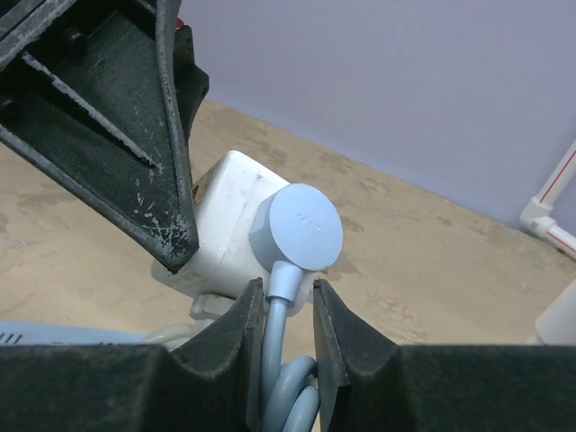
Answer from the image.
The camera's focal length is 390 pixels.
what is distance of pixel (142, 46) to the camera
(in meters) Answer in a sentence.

The distance from the camera to pixel (142, 46) is 0.135 meters.

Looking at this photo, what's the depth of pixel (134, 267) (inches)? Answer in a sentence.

Pixel (134, 267) appears at a camera distance of 15.0 inches.

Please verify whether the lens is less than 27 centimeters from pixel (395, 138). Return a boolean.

False

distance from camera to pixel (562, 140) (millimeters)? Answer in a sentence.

In camera coordinates, pixel (562, 140) has a depth of 563 millimeters.

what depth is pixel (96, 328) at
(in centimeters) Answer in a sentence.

Looking through the camera, pixel (96, 328) is about 32.0 centimeters away.

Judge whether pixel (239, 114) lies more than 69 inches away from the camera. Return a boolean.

False

